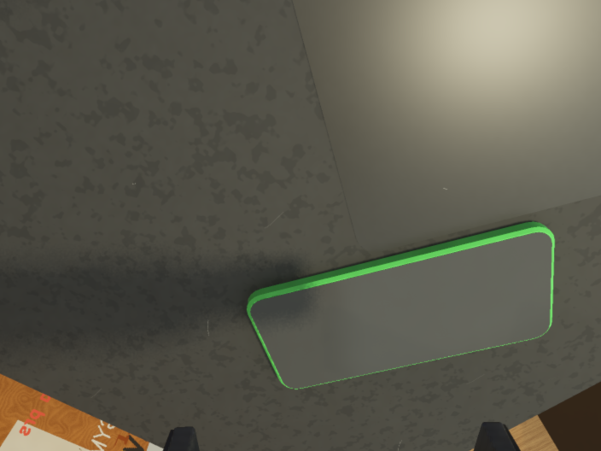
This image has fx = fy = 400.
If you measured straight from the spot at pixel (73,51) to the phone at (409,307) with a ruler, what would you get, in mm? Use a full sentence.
The straight-line distance between the spot at pixel (73,51) and the phone at (409,307) is 191 mm.
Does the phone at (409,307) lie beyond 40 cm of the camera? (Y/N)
N
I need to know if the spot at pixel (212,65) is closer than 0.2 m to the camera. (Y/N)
Y
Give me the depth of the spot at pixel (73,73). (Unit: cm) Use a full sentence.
The distance from the camera to the spot at pixel (73,73) is 15.7 cm.
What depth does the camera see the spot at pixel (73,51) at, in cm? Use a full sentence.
From the lens, the spot at pixel (73,51) is about 15.3 cm away.
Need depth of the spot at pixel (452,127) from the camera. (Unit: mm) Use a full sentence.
The range from the camera to the spot at pixel (452,127) is 171 mm.
